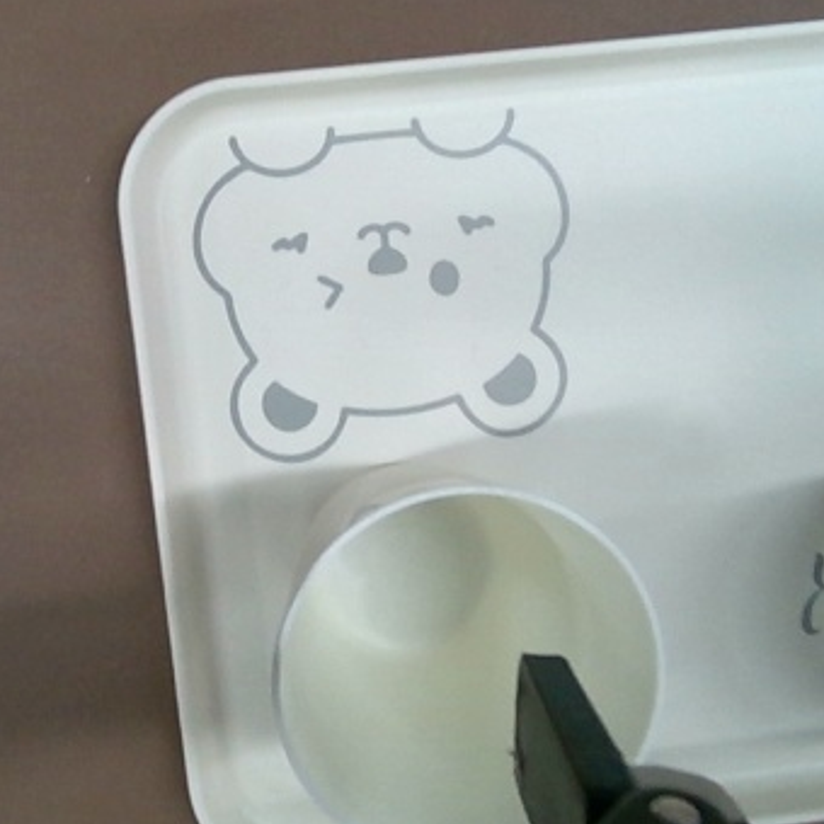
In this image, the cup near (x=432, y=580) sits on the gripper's right.
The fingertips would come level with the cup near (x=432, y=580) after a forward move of 0.099m.
